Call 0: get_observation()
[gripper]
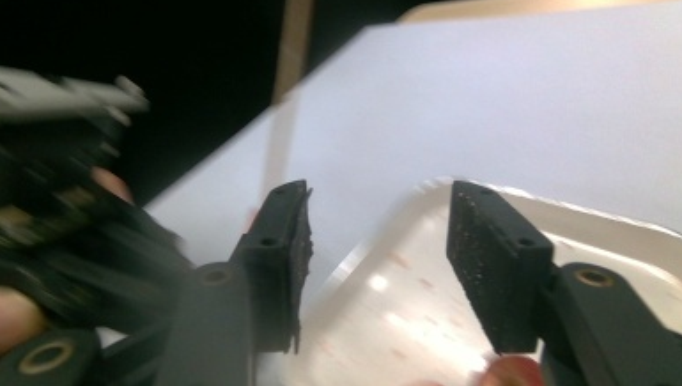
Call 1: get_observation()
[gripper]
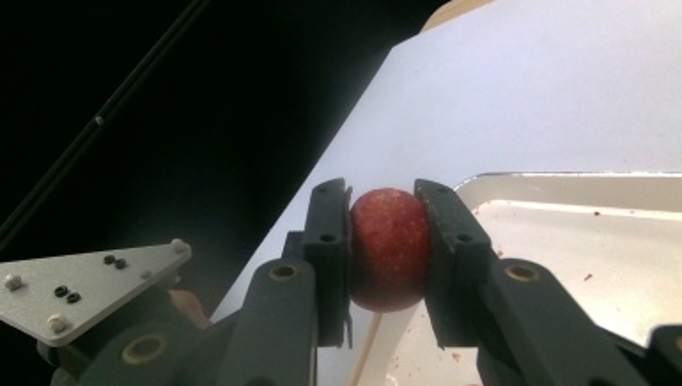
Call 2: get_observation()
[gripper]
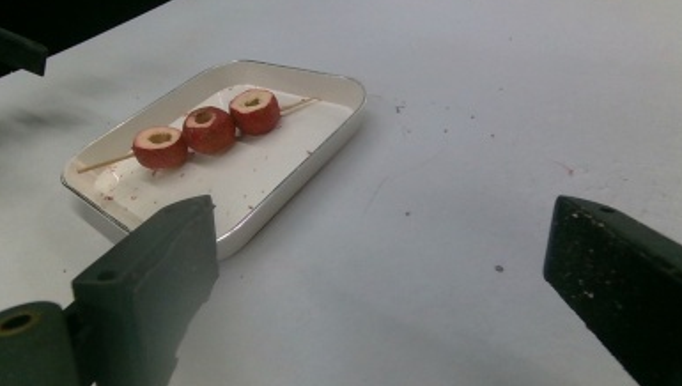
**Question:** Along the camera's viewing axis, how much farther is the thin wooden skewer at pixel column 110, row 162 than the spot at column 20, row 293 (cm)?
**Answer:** 6.2 centimeters

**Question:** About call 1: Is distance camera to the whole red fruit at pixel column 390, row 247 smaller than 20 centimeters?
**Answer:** yes

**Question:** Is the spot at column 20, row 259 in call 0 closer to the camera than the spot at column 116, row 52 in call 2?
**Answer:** yes

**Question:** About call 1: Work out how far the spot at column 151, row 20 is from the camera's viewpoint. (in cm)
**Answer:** 101.4 centimeters

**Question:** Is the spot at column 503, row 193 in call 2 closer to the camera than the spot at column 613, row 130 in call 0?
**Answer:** yes

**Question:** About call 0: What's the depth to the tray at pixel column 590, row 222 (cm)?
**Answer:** 17.5 centimeters

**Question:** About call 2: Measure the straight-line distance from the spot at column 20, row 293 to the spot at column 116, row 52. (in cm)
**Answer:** 33.1 centimeters

